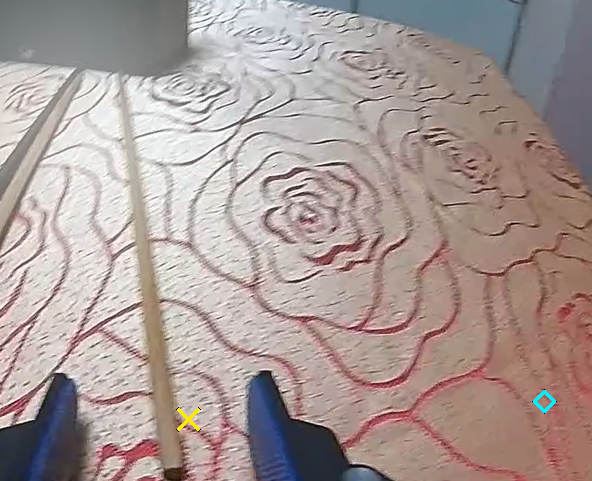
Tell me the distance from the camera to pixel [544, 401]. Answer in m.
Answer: It's 0.156 m away.
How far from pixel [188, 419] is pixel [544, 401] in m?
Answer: 0.125 m or so.
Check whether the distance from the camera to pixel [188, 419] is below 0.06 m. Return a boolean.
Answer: False
